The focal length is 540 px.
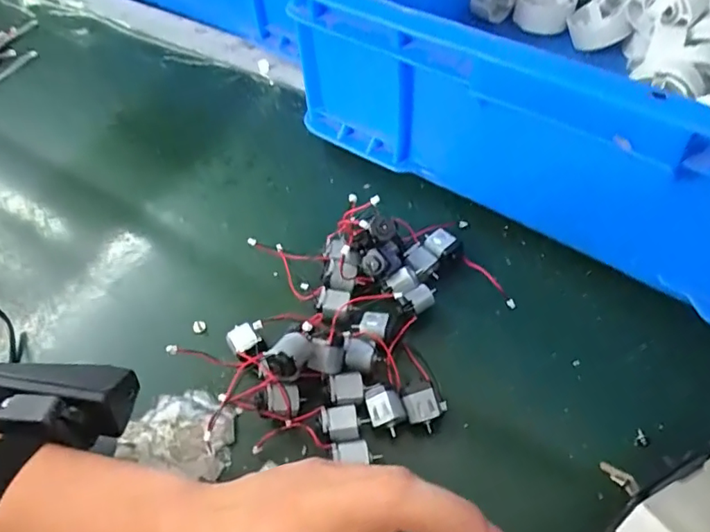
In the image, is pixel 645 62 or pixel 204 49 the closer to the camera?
pixel 645 62

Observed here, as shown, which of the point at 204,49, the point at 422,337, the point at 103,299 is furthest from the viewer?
the point at 204,49

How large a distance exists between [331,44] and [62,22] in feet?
1.40

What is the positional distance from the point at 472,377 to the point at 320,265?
0.389ft

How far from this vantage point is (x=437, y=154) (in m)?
0.37

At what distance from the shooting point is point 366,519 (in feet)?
0.60

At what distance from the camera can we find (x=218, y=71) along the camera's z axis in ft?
1.67

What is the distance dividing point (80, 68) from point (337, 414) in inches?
20.43

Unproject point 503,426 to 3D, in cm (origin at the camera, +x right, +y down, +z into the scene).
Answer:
(8.5, 9.1, 30.9)

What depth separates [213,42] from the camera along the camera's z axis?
21.22 inches

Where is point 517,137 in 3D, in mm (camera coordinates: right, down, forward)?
(96, -76, 321)

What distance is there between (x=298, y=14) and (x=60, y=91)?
415 millimetres

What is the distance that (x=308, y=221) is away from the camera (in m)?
0.41

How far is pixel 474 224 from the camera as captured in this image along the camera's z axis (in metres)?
0.39

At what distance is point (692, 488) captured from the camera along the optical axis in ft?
0.68

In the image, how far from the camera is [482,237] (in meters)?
0.38

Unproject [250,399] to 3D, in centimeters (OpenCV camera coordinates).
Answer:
(-5.7, 7.3, 29.9)

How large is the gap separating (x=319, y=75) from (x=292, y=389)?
8.65 inches

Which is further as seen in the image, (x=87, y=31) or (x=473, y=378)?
(x=87, y=31)

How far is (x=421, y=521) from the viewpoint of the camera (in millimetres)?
184

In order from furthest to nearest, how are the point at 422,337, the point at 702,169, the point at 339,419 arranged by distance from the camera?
the point at 422,337 → the point at 339,419 → the point at 702,169

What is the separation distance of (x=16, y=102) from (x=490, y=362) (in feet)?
2.07

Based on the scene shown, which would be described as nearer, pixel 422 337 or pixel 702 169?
pixel 702 169
